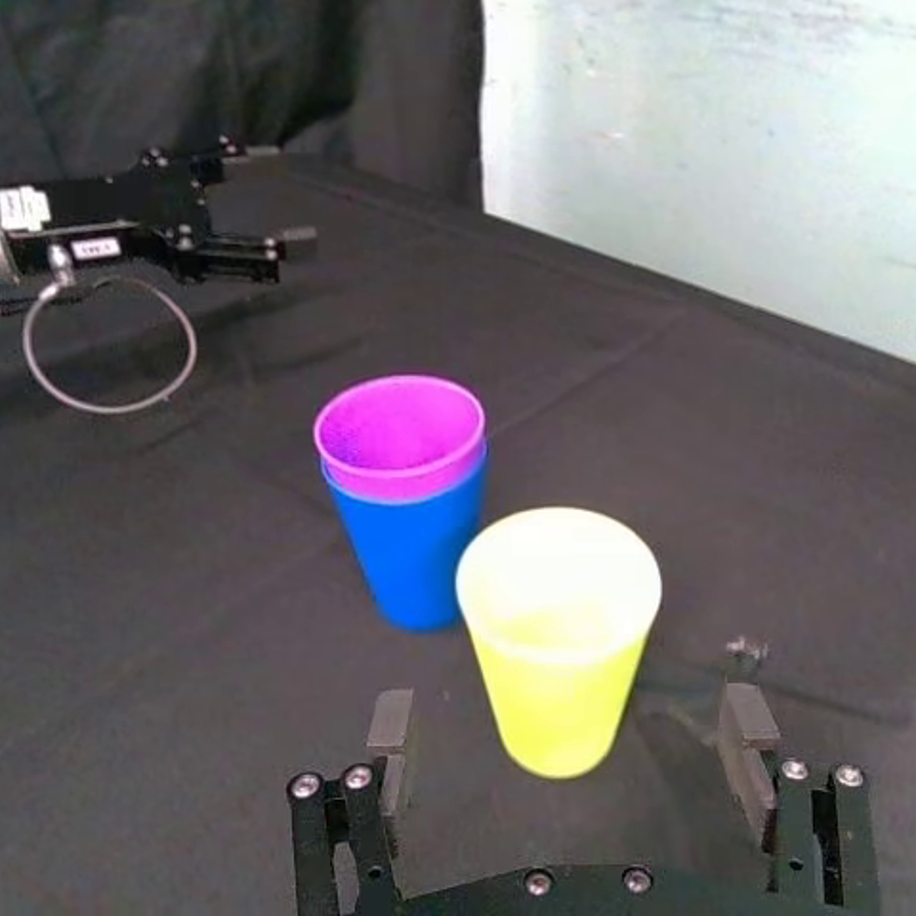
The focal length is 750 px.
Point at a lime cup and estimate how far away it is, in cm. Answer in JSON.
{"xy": [560, 634], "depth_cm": 27.6}
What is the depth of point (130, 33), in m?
0.727
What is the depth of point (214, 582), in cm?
35.0
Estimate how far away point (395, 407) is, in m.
0.309
